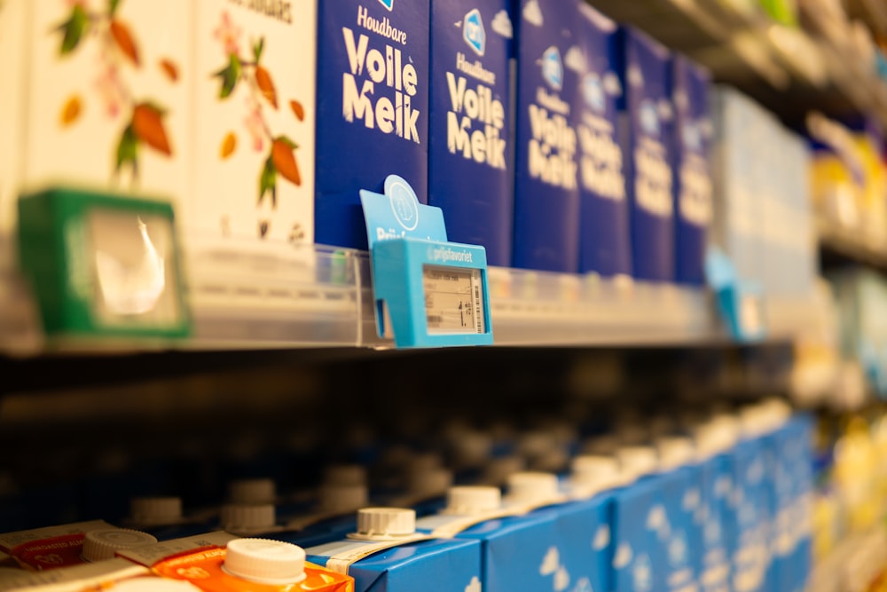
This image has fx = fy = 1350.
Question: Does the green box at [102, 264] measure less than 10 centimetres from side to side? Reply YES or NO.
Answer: YES

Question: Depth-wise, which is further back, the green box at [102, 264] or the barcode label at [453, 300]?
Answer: the barcode label

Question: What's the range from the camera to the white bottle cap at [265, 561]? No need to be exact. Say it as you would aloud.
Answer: fifty-seven centimetres

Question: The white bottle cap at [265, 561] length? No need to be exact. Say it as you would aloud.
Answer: three centimetres

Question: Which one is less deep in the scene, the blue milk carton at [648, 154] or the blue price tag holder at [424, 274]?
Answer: the blue price tag holder

